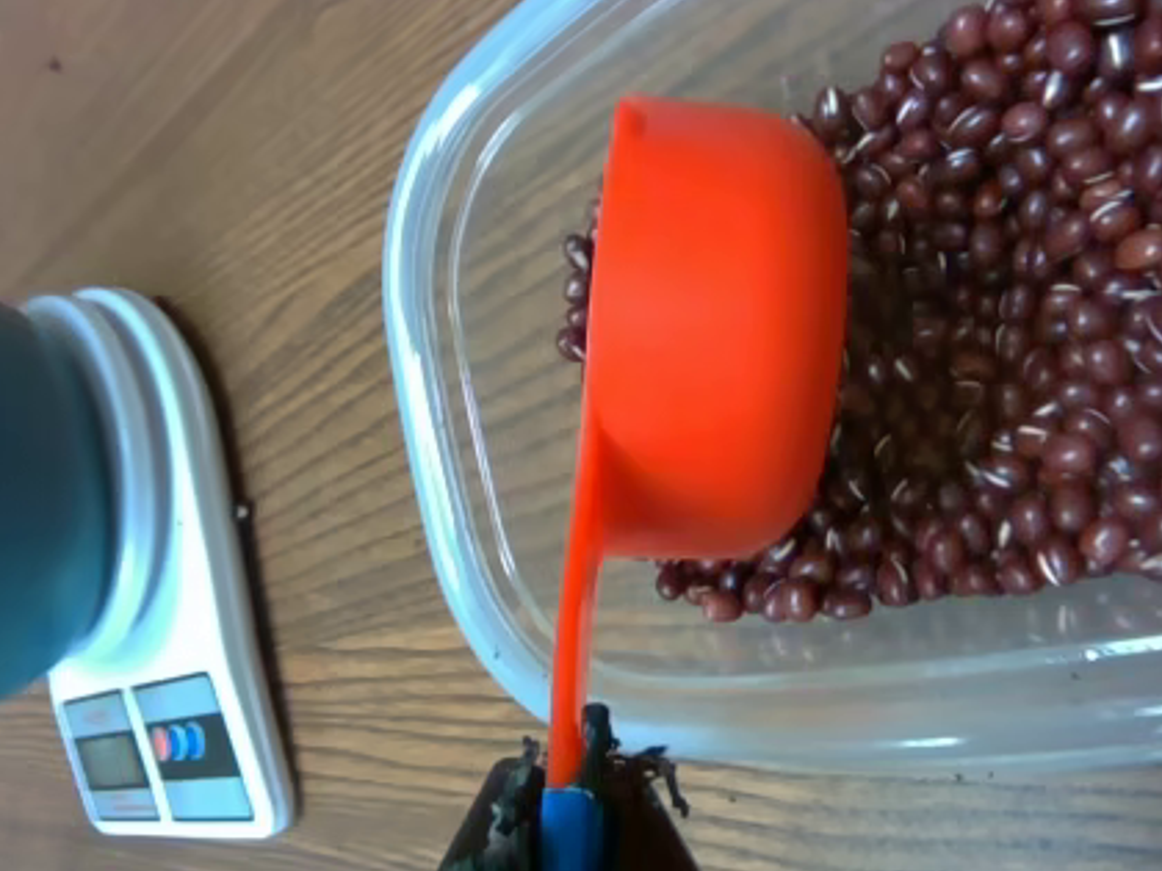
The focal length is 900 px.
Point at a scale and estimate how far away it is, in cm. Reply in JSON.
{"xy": [156, 681], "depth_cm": 33.7}
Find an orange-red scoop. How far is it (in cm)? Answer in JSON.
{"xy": [723, 217], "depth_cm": 10.5}
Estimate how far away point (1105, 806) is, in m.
0.158
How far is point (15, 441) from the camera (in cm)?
27.6
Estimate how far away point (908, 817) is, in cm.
18.1
